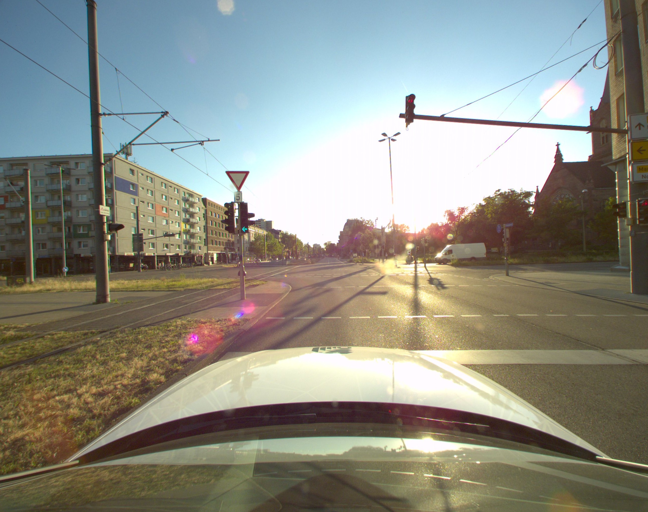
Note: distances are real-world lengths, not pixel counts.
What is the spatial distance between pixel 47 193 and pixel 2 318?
56376 millimetres

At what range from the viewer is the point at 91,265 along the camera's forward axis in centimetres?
4617

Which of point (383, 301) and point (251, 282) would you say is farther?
point (251, 282)

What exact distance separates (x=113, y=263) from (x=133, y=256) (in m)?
3.85

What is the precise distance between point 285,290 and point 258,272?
15.0 metres

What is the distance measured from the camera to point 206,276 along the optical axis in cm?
2152

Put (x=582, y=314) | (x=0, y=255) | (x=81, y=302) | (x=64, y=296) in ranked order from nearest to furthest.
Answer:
(x=582, y=314)
(x=81, y=302)
(x=64, y=296)
(x=0, y=255)

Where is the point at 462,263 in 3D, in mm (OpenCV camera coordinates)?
(14755, 1001, 26740)

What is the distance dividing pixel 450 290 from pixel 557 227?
4612cm

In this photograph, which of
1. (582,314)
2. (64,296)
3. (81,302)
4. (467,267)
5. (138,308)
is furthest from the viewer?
(467,267)

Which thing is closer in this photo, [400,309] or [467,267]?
[400,309]

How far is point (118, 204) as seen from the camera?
144 ft

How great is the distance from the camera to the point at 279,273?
22487 millimetres

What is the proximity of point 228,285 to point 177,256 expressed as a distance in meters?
57.3

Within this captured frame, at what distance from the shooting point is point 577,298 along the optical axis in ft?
26.7

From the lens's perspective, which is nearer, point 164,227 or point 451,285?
point 451,285

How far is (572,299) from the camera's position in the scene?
7.91m

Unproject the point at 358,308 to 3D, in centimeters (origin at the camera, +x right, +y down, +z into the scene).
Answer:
(85, 153, 699)

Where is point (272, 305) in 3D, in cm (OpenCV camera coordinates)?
(-173, 155, 743)

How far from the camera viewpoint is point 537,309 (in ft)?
21.2

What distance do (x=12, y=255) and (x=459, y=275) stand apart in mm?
69568

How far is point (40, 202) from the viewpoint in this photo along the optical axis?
143 ft

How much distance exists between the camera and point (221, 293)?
10.7 m
